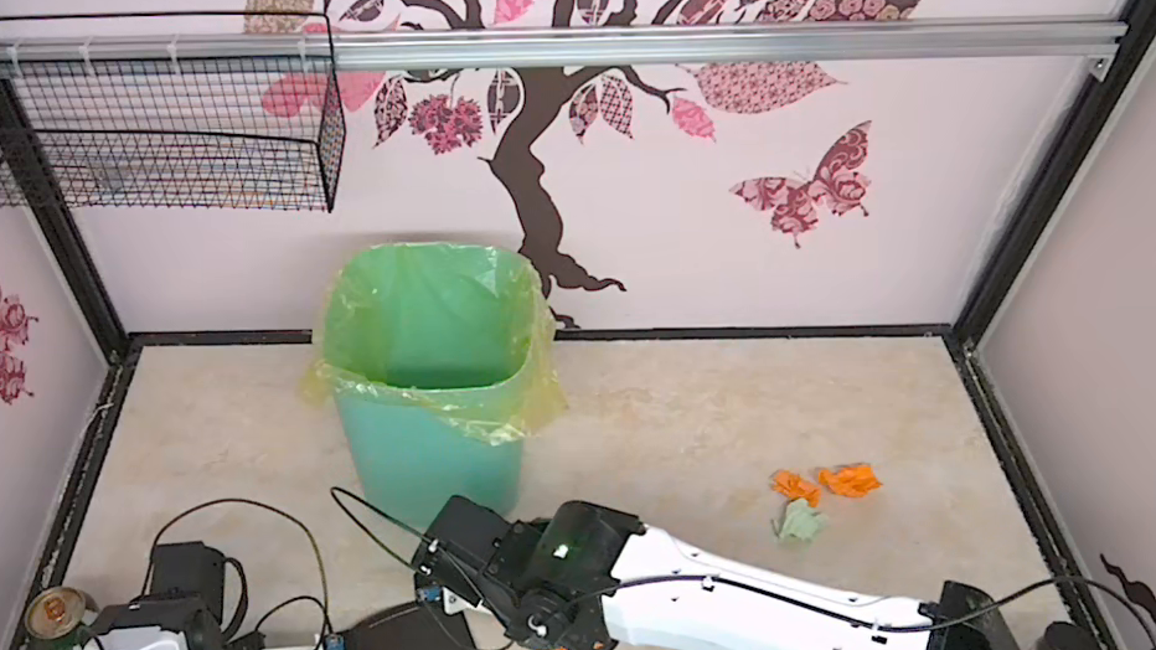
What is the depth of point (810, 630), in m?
0.50
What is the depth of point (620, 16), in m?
0.94
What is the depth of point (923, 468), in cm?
111.5
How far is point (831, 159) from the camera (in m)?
1.09
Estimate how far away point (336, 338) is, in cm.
88.3
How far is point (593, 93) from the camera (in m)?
1.02
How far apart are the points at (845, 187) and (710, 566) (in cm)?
76.4
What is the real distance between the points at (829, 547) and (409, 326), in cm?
54.0
